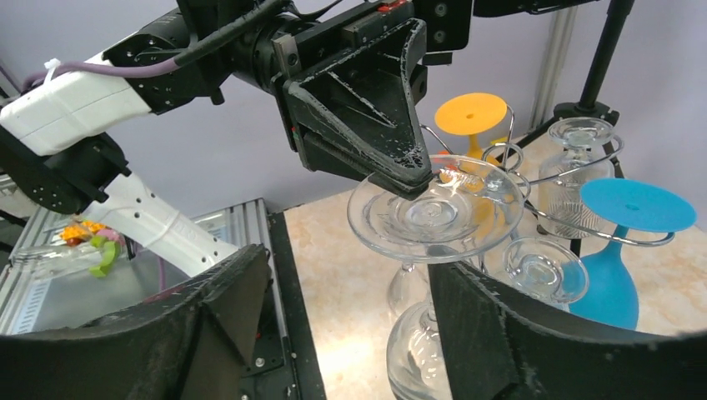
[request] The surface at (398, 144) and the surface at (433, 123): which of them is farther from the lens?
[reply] the surface at (433, 123)
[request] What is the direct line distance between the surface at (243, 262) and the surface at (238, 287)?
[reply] It's about 1.1 centimeters.
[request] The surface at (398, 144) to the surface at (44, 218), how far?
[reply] Roughly 106.2 centimeters.
